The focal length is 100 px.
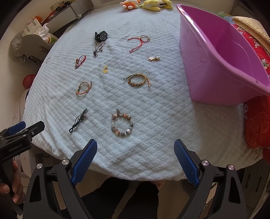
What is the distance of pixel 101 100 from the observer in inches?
12.38

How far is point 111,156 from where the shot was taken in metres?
0.262

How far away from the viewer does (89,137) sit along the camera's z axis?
0.290 m

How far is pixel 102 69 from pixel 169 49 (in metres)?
0.268

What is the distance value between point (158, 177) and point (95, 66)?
436mm

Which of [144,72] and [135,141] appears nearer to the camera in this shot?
[135,141]

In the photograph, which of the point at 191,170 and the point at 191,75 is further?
the point at 191,75

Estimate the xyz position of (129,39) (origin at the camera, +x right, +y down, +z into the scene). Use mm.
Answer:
(-29, -342, 373)

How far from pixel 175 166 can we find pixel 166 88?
0.723 ft

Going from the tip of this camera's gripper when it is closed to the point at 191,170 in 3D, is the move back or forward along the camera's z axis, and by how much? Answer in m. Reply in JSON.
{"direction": "back", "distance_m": 0.060}

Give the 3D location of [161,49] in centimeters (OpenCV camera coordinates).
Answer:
(10.3, -25.7, 33.7)

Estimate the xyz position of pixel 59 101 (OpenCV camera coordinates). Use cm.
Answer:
(-31.7, -5.5, 34.7)

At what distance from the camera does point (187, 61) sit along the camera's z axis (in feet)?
0.845

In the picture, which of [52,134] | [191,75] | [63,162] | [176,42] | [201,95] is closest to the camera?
[63,162]

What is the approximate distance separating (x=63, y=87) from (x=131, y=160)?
41.3 centimetres

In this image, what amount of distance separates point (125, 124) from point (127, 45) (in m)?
0.333

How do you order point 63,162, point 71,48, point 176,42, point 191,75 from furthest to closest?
1. point 71,48
2. point 176,42
3. point 191,75
4. point 63,162

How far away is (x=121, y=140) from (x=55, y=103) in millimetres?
339

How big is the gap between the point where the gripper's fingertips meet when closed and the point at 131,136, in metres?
0.146

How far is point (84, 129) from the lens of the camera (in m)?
0.300

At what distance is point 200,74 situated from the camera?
17.8 centimetres

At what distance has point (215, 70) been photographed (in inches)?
4.62

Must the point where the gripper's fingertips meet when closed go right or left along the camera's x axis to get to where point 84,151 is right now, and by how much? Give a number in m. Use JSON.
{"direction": "left", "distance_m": 0.052}

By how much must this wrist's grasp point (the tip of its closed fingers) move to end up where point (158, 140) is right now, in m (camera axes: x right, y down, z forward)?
(0.058, 0.030, 0.129)

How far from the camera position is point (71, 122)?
0.313 metres

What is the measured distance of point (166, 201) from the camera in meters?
0.658
